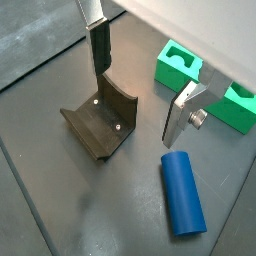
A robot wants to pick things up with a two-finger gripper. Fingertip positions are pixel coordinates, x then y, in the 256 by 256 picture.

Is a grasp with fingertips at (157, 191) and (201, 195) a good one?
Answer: Yes

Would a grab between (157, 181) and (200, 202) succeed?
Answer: Yes

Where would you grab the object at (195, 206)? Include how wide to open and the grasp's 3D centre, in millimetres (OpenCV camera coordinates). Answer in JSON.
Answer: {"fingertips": [[159, 196], [198, 191]], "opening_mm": 71, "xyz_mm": [96, 88, 274]}

